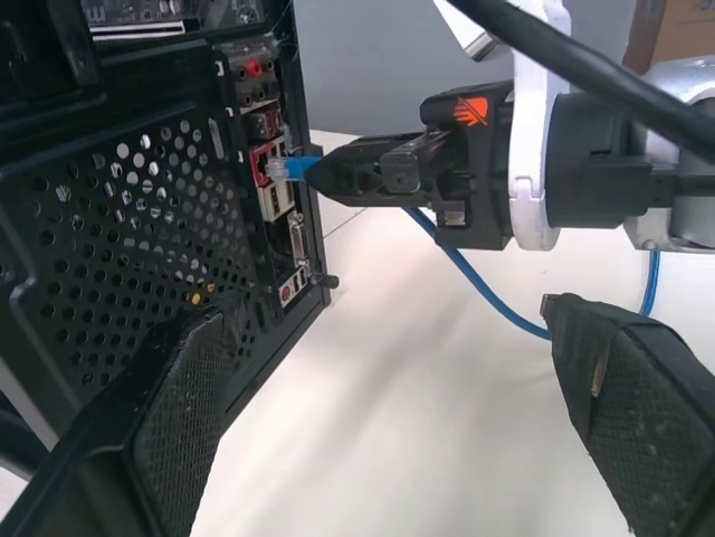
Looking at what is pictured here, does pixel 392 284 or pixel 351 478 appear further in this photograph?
pixel 392 284

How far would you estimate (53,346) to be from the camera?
0.147 metres

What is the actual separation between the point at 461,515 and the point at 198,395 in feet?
0.531

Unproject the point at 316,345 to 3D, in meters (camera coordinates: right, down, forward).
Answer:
(-0.027, 0.049, 0.296)

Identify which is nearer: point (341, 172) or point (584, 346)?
point (584, 346)

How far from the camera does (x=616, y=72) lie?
0.258ft

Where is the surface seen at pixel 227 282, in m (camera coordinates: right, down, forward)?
(-0.066, 0.005, 0.223)

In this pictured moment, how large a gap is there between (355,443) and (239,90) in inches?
7.29

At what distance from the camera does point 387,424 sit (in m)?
0.236

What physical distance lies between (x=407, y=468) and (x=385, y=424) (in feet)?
0.092

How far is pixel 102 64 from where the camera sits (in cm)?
14.6

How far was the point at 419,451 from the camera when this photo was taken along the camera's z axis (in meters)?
0.220

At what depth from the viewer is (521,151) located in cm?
13.8

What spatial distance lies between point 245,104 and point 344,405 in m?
0.168

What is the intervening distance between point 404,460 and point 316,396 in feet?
0.217

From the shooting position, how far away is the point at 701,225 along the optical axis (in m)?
0.125

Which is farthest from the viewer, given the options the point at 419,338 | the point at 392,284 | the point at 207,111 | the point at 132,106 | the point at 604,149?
the point at 392,284

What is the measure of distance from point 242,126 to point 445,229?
114mm

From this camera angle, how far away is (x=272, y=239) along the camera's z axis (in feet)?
0.841

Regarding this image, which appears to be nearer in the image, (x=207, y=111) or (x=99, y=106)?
(x=99, y=106)

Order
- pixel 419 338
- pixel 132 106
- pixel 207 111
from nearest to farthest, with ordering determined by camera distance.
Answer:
pixel 132 106 < pixel 207 111 < pixel 419 338

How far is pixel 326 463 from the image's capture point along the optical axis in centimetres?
22.0

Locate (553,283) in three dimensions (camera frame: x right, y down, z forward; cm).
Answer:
(14.4, 0.8, 32.1)
